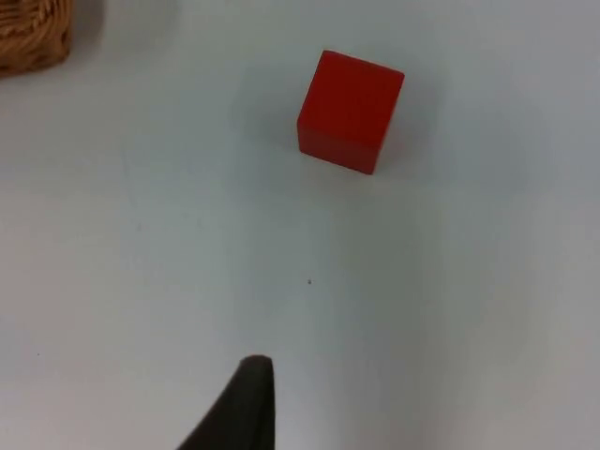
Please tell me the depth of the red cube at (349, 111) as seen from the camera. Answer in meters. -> Approx. 0.322 m.
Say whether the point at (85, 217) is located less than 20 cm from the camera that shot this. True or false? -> False.
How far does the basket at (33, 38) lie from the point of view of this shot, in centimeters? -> Approx. 31.9 cm.
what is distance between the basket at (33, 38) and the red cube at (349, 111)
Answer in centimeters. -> Approx. 17.9 cm.
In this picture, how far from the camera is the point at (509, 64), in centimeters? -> Approx. 37.8 cm.
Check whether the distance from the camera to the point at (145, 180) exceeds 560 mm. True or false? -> False.
